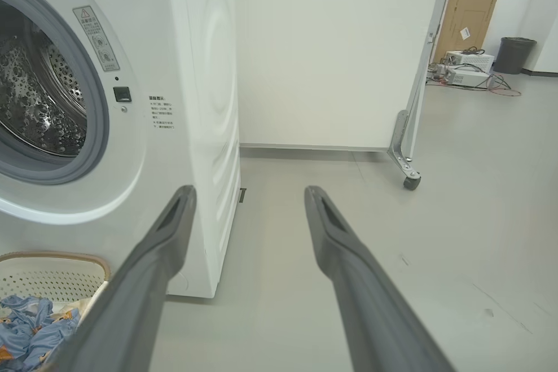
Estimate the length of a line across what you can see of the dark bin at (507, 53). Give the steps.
Real size ≈ 21.0 cm
Edge pixels: (498, 51), (525, 59)
Size in pixels = √((525 - 498)² + (59 - 51)²) = 28 px
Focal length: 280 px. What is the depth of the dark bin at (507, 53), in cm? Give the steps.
Depth = focal length · real size / size in pixels = 280 · 21.0 / 28 = 210.0 cm
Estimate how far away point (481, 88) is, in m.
1.90
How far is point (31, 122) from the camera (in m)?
0.67
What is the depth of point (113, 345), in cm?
5.7
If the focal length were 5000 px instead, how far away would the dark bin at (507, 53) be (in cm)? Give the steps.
Depth = focal length · real size / size in pixels = 5000 · 21.0 / 28 = 3750.0 cm
